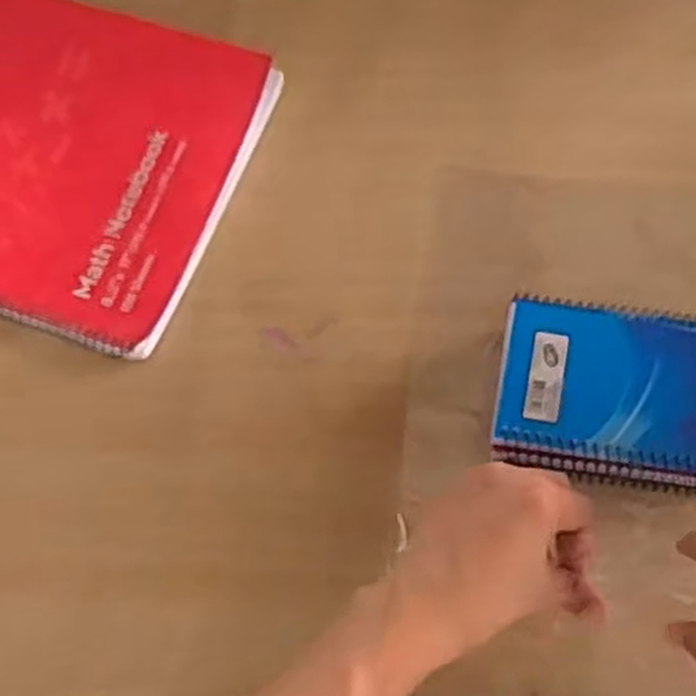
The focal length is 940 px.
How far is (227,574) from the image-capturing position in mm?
575

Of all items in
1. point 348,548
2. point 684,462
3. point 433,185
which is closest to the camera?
point 684,462

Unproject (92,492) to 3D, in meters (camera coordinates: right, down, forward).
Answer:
(-0.150, 0.086, 0.600)

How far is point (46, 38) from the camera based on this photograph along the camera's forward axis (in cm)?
67.7

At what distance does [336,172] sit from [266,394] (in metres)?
0.153

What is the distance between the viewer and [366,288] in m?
0.606

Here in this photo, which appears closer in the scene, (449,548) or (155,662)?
(449,548)

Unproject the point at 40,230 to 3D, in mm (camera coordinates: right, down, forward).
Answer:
(-196, -78, 646)

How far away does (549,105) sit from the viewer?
62.3 centimetres

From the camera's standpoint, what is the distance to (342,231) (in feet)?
2.023

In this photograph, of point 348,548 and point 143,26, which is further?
point 143,26

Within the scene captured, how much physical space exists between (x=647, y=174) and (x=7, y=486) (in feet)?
1.479

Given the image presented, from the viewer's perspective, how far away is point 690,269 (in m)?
0.587

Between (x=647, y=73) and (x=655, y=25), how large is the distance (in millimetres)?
41

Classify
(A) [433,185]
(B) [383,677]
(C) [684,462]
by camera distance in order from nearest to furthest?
(B) [383,677], (C) [684,462], (A) [433,185]

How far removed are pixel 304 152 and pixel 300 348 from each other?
0.433 ft

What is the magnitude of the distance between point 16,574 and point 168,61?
0.339 metres

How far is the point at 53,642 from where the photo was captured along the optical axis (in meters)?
0.595

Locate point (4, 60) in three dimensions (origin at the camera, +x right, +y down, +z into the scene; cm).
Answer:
(-23.1, -19.9, 67.8)

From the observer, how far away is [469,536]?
0.425 m

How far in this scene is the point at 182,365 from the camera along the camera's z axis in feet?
1.992

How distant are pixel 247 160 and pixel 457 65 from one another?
0.158 meters

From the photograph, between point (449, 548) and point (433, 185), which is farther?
point (433, 185)
